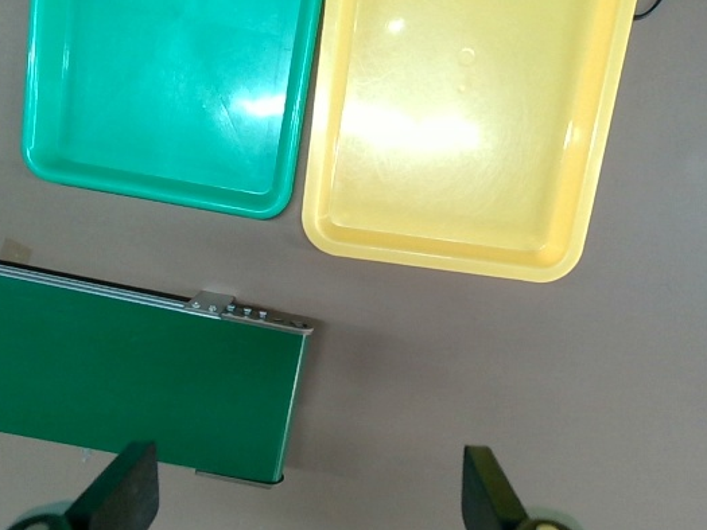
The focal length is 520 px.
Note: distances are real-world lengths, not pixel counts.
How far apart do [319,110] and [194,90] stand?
0.125m

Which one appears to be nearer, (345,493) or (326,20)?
(326,20)

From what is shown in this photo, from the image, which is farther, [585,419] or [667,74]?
[585,419]

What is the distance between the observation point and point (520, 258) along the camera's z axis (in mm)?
504

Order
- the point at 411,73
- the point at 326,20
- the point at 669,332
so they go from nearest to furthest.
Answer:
the point at 326,20 < the point at 411,73 < the point at 669,332

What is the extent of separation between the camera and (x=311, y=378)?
21.26 inches

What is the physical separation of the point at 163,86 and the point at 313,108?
0.472 ft

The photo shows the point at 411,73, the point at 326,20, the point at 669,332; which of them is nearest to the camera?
the point at 326,20

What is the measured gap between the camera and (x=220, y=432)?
18.75 inches

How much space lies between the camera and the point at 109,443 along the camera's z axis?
0.477 metres

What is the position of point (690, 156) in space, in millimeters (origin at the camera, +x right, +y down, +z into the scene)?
(323, -104, 498)

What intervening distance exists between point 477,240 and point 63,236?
41.1 centimetres

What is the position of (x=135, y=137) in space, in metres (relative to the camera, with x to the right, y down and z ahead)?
(-0.209, -0.122, 0.497)

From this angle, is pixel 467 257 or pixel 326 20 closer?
pixel 326 20

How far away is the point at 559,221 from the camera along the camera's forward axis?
0.500 metres

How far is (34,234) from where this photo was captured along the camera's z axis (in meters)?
0.515

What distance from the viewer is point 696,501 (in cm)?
56.4

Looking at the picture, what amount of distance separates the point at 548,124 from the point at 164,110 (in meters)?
0.364

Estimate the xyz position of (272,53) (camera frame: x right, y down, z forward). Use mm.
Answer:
(-75, -197, 483)

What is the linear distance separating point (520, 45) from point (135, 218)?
0.403m

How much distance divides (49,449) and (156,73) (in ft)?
1.359

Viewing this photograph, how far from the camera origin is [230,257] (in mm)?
519

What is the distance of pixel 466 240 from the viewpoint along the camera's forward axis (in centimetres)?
51.3
